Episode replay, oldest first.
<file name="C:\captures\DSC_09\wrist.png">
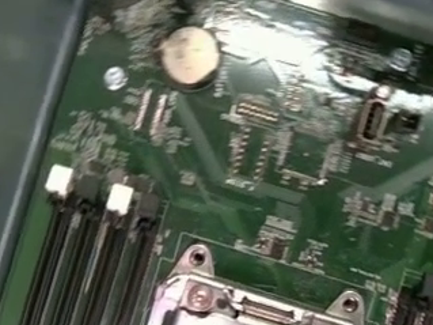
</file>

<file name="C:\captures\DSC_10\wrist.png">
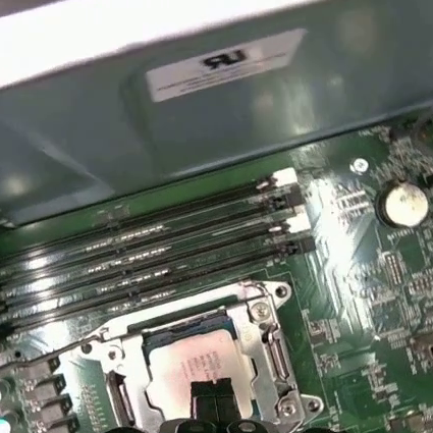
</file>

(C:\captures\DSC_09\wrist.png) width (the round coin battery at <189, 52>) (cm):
2.1
